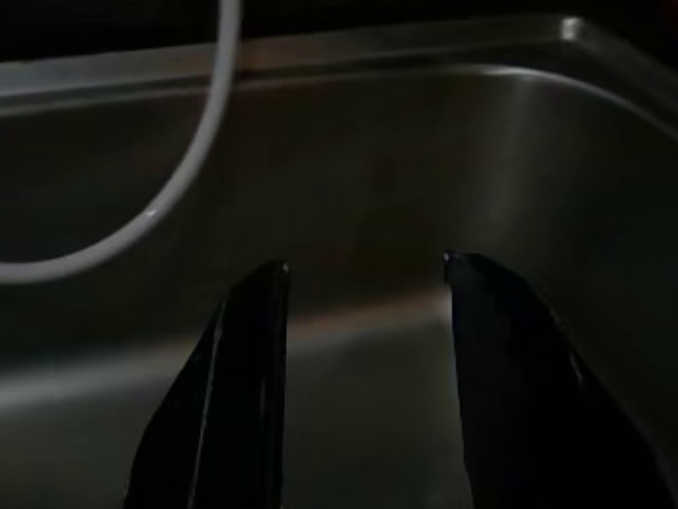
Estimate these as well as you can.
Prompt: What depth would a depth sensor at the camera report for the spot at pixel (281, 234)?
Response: Its depth is about 46.9 cm.

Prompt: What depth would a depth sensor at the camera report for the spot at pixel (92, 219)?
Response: Its depth is about 43.2 cm.

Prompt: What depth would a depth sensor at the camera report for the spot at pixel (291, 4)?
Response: Its depth is about 43.4 cm.

